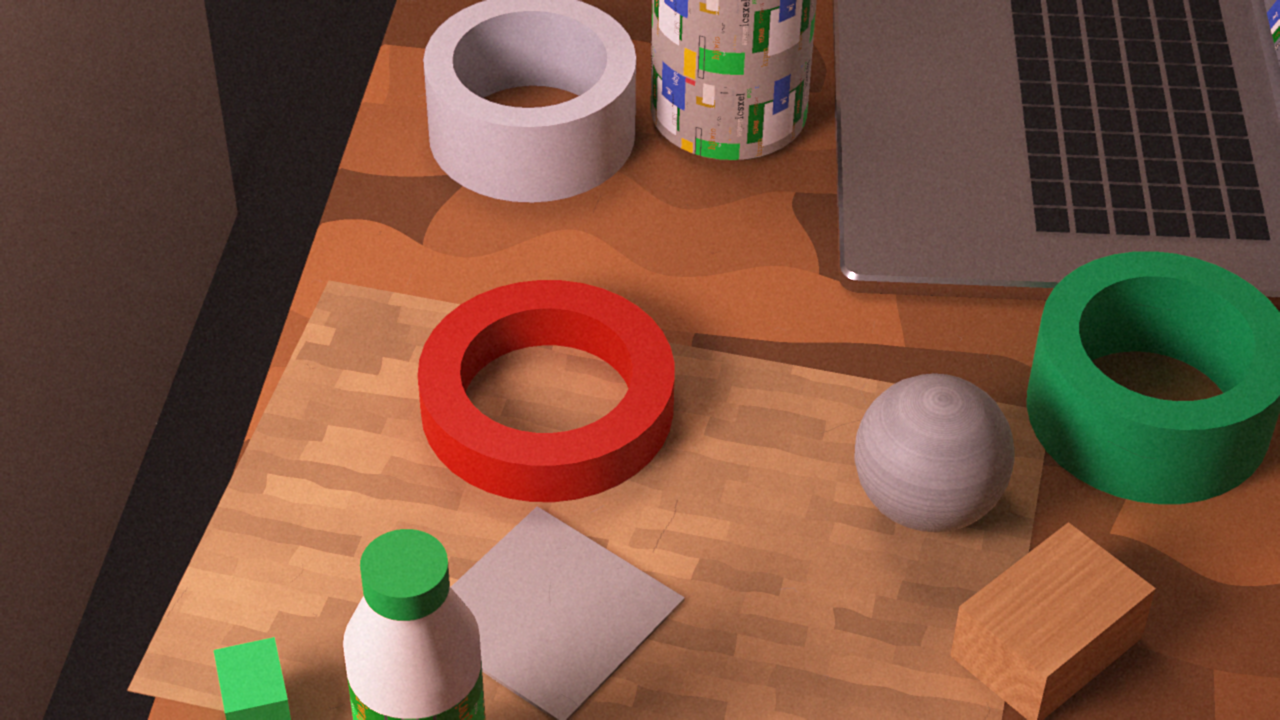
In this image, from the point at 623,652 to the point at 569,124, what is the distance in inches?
11.14

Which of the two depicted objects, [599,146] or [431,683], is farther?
[599,146]

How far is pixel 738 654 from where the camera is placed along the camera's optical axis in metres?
0.921

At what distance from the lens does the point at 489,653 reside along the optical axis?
91.7cm

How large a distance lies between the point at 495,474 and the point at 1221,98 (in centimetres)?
44.0

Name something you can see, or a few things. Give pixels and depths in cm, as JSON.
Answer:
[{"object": "tile", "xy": [559, 612], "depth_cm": 93.2}]

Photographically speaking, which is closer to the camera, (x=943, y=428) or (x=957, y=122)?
(x=943, y=428)

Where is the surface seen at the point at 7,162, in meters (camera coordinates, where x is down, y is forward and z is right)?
(-0.132, 1.519, -0.424)

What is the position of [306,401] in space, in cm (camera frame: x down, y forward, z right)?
(1.9, 101.5, -14.9)

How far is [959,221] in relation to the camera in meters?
1.086

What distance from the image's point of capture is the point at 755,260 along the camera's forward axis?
3.553 ft

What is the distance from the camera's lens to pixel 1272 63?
1.166 m

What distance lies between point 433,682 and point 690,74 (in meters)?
0.408

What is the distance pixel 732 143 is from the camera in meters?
1.117

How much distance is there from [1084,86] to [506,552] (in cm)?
41.2

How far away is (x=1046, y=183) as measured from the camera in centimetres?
110.4

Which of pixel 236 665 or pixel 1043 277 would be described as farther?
pixel 1043 277

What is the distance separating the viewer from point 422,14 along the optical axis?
1.213 m
